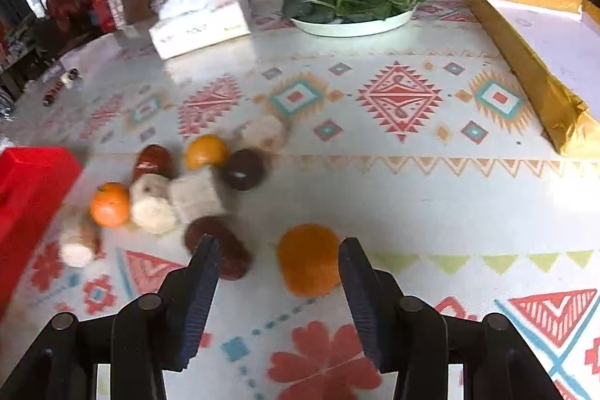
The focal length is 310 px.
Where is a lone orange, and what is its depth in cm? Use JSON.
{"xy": [308, 260], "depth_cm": 13.0}
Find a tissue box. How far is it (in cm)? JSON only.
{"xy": [198, 20], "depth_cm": 37.7}
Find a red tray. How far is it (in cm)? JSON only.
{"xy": [28, 170], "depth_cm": 33.1}
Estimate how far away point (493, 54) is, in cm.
24.5
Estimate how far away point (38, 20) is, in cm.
256.5
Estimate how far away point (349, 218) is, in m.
0.174
